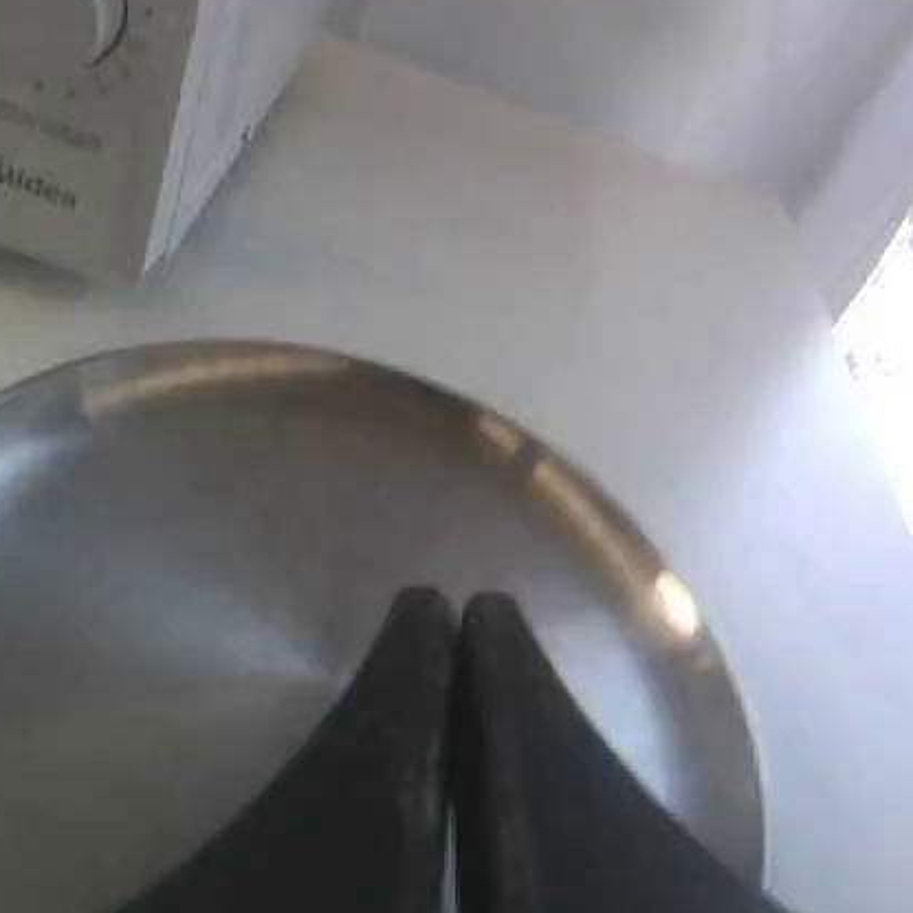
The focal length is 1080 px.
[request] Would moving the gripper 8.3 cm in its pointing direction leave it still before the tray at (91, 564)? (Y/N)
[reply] Y.
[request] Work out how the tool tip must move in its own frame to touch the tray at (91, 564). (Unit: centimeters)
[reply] Left: 10.1 cm, down: 8.1 cm, forward: 16.8 cm.
